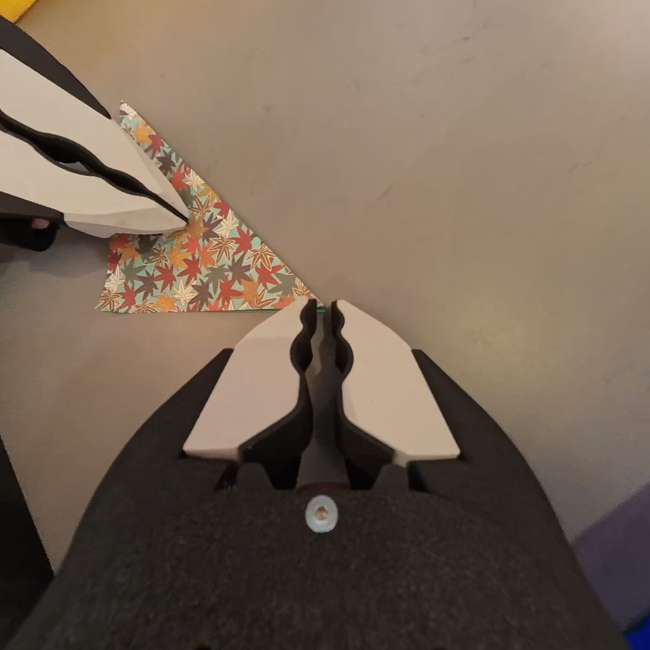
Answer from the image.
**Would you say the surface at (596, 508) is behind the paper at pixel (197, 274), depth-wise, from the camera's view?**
Nope

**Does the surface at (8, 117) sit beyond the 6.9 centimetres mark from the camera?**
Yep

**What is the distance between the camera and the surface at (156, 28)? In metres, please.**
~0.207 metres

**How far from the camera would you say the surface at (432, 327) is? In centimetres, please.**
~13.6 centimetres

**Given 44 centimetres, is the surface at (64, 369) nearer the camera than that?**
Yep

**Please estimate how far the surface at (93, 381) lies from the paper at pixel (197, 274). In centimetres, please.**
~9.6 centimetres

